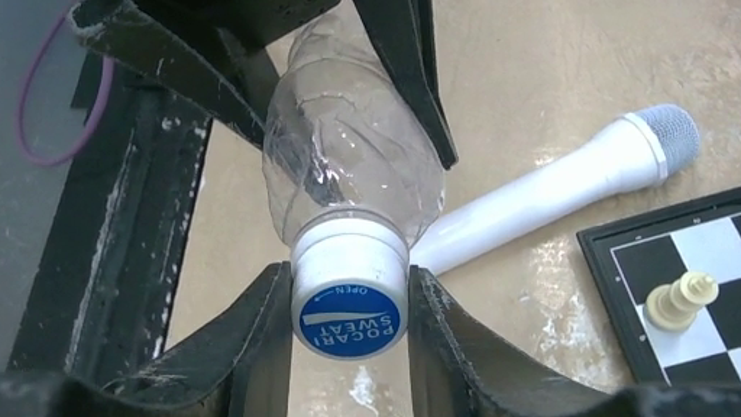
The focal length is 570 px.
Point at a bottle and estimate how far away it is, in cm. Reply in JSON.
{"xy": [350, 162], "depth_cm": 16.2}
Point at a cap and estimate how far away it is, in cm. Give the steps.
Position in the image: (350, 264)
Endpoints: (350, 219), (350, 358)
Span in pixels = 358 - 219 = 139 px
Actual span ~ 3.4 cm
Depth = focal length * actual span / span in pixels = 570 * 3.4 / 139 = 13.9 cm
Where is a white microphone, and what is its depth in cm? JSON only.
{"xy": [646, 145], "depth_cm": 32.9}
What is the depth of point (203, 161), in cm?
43.7
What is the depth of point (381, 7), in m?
0.174
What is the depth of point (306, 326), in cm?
13.6
